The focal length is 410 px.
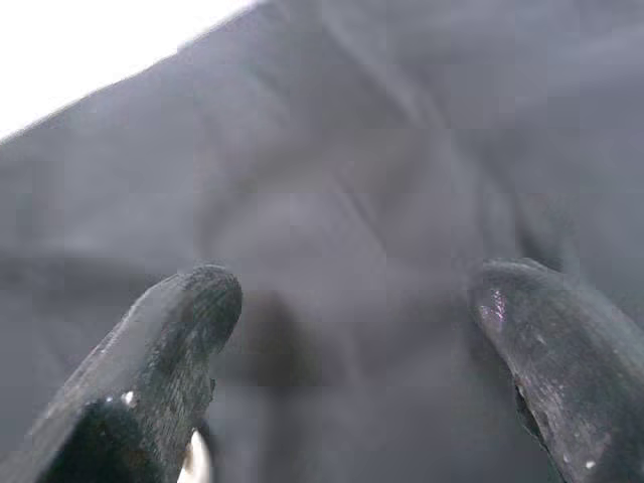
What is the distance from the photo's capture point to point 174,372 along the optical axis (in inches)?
2.61

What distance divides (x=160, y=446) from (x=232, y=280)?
0.04m

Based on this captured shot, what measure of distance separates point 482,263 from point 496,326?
18 millimetres

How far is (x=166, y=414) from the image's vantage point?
0.07 metres

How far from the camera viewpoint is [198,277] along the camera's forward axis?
87 mm

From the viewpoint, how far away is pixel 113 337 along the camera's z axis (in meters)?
0.07

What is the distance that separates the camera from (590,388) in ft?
0.20

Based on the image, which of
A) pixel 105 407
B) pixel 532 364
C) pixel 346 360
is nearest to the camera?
pixel 105 407

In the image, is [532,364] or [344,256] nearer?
[532,364]

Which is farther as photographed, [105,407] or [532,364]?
[532,364]

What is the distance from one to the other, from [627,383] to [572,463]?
0.02 m

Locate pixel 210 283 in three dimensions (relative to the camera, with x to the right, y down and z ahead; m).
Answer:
(-0.024, 0.010, 0.087)

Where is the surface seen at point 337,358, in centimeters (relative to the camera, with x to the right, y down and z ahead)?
(0.4, 3.3, 11.2)

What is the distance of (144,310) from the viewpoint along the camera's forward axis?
73mm

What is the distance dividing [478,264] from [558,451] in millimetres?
52

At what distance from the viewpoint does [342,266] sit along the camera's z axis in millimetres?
122

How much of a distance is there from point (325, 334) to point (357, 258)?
24 mm

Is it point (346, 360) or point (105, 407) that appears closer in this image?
point (105, 407)

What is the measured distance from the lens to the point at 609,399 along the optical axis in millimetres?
59

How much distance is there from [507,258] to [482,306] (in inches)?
0.94

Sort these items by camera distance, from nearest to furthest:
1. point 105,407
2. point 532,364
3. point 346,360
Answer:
point 105,407
point 532,364
point 346,360

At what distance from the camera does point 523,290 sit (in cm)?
8.3

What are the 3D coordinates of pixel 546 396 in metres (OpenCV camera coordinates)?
(0.039, 0.028, 0.072)
